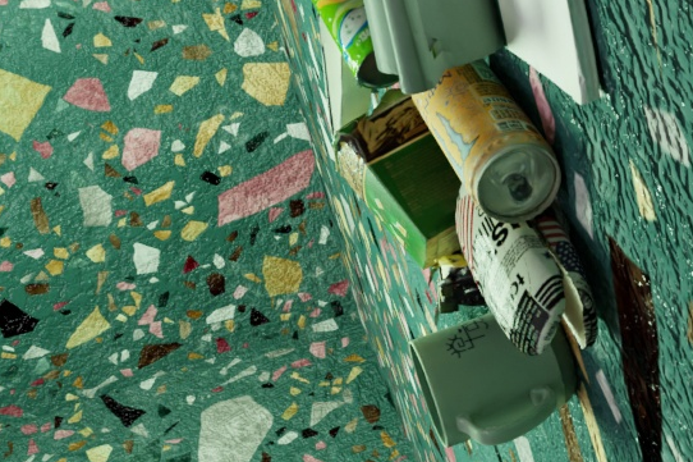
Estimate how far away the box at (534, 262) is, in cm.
75.8
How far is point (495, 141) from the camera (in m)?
0.73
